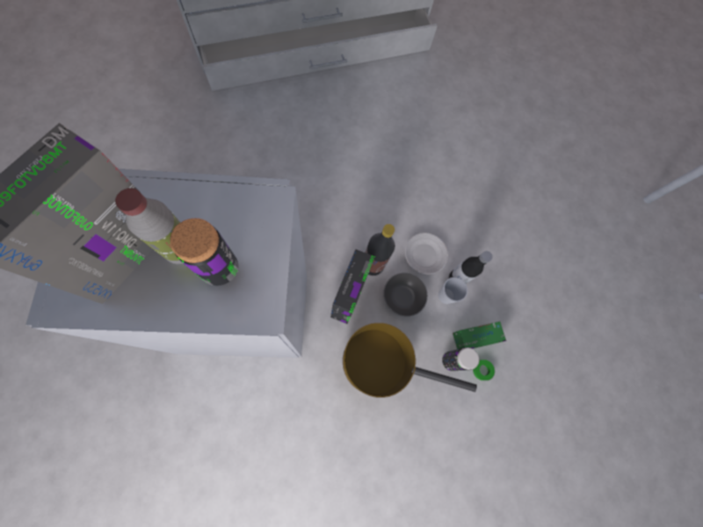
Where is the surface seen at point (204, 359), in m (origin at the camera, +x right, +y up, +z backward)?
(-0.430, -0.281, -1.089)

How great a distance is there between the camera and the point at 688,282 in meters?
1.29

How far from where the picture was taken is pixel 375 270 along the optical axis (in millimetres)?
1141

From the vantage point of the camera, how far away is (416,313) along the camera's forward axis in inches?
44.97

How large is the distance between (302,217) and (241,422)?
25.68 inches

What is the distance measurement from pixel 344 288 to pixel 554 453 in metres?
0.80

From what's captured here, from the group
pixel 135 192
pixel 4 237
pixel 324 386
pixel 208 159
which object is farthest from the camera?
pixel 208 159

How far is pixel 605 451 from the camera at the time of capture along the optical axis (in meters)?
1.10

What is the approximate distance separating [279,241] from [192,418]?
71.6 centimetres

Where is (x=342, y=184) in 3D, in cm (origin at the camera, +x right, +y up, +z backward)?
(-3.2, 27.7, -129.7)

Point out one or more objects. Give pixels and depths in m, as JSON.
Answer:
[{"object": "bottle", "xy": [148, 220], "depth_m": 0.458}, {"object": "cup", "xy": [452, 291], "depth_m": 1.201}, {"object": "box", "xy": [351, 286], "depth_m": 0.966}]

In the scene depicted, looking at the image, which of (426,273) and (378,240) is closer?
(378,240)

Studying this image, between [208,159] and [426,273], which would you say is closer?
[426,273]

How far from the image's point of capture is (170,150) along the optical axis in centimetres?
128.2

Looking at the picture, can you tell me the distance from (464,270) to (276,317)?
2.277 ft

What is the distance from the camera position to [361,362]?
111.8cm

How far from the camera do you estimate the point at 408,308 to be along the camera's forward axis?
1.18 metres

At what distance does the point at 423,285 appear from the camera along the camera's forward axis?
1171mm
